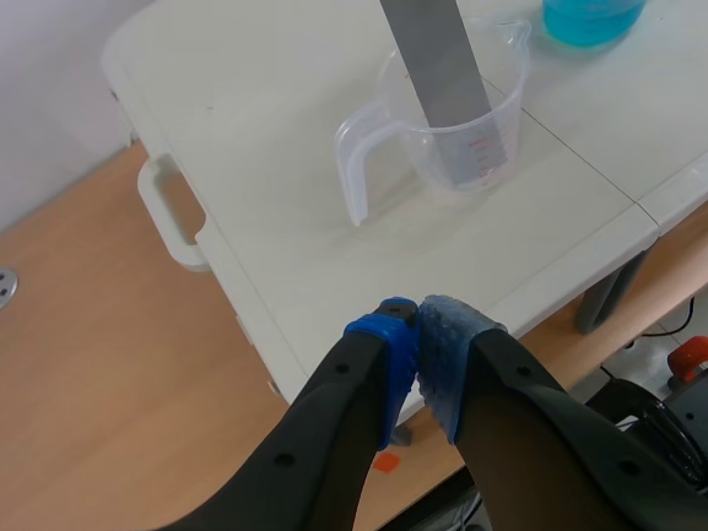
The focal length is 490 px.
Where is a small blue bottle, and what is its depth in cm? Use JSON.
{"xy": [584, 23], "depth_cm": 36.7}
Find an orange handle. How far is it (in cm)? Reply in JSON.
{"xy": [698, 350], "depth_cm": 47.8}
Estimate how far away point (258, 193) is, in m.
0.40
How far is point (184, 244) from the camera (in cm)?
41.2
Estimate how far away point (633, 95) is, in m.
0.36
